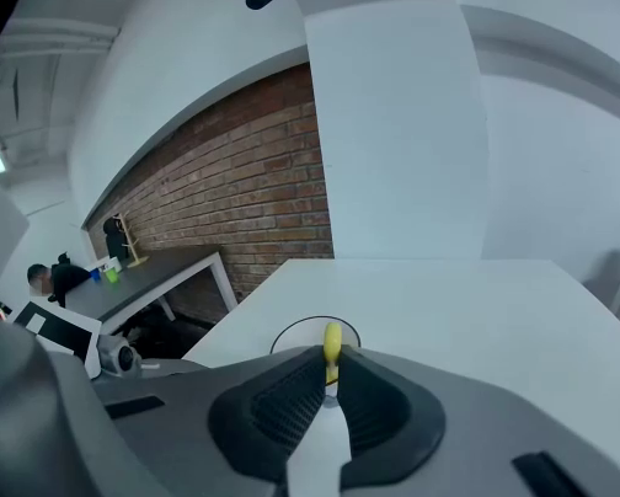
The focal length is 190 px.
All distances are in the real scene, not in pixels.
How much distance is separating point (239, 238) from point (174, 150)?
64.3 centimetres

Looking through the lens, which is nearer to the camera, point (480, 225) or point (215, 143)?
point (480, 225)

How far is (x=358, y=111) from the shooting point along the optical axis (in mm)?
371

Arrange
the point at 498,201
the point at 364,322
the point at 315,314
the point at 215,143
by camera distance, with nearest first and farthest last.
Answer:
the point at 364,322, the point at 315,314, the point at 498,201, the point at 215,143

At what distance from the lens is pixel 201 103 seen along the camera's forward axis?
2.028ft

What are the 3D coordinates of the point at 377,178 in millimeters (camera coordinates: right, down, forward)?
(157, -168, 412)

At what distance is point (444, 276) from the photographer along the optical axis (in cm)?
33.5

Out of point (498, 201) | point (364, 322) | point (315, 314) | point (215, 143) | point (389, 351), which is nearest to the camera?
point (389, 351)

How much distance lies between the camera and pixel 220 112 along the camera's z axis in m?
0.694

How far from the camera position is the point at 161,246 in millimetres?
1256

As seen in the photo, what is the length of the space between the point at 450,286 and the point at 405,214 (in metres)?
0.198

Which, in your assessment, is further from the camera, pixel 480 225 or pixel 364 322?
pixel 480 225

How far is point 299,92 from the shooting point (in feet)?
1.836

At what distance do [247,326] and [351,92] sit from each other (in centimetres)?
55.2

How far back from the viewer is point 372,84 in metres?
0.334

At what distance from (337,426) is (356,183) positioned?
0.462m

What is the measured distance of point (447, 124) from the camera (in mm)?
300

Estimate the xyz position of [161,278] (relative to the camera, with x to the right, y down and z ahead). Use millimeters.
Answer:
(-637, 122, 696)

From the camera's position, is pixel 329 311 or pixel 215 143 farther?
pixel 215 143

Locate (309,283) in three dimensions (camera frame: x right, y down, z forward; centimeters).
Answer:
(-0.2, 8.1, 42.7)

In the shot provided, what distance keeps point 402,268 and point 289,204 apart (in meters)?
0.502

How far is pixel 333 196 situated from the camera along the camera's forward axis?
47.4 cm

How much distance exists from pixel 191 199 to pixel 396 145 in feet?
3.382
